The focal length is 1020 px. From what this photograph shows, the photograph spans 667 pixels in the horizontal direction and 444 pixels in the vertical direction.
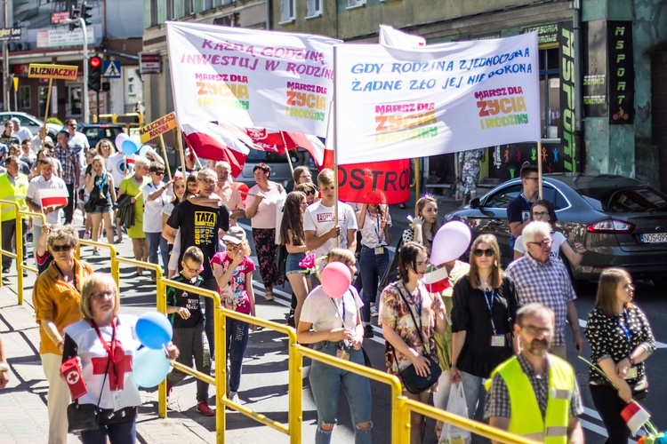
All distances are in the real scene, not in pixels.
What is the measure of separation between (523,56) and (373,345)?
332cm

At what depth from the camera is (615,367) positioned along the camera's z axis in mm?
6305

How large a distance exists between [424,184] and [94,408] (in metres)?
22.1

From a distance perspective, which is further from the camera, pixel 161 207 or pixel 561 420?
pixel 161 207

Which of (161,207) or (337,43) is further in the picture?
(161,207)

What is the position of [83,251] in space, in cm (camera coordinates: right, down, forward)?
(-427, 51, 1747)

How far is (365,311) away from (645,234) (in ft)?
12.3

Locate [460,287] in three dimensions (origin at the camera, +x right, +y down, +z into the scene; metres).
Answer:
(0.82, 0.42, 6.62)

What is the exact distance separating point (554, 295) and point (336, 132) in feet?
8.63

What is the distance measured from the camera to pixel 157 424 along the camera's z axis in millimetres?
8094

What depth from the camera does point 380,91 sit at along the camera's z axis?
9.10 m

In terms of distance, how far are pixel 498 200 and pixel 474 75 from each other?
495 cm

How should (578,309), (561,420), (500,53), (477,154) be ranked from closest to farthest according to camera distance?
(561,420) → (500,53) → (578,309) → (477,154)

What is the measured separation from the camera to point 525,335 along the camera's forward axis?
4816mm

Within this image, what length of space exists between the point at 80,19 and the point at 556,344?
39.4m

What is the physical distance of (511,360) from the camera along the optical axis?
16.1 ft

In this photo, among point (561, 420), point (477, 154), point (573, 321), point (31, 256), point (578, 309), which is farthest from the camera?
point (477, 154)

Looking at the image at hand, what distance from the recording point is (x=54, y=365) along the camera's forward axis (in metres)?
7.14

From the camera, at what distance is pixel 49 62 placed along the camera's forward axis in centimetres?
6391

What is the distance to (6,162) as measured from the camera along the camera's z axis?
15.2 m

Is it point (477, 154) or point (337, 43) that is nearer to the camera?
point (337, 43)

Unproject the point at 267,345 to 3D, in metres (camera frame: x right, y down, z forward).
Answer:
(-0.69, 1.30, 10.73)

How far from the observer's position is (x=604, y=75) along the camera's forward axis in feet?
68.4
